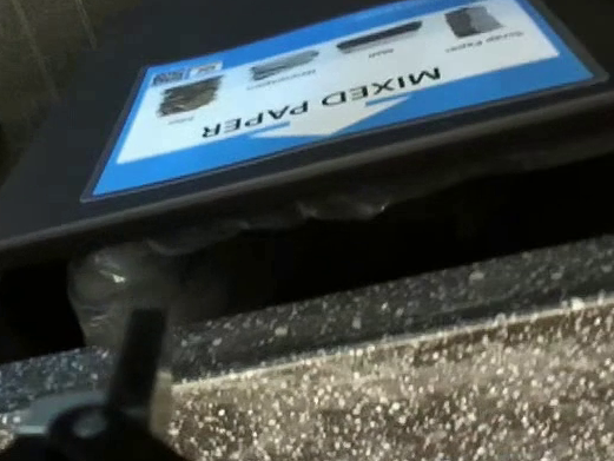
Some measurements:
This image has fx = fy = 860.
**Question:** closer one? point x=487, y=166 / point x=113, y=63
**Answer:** Point x=487, y=166

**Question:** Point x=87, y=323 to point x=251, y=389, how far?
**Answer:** Approx. 0.255 meters

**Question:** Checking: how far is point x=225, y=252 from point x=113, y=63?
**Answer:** Approx. 0.254 meters

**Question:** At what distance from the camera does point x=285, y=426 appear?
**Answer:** Approx. 0.307 meters

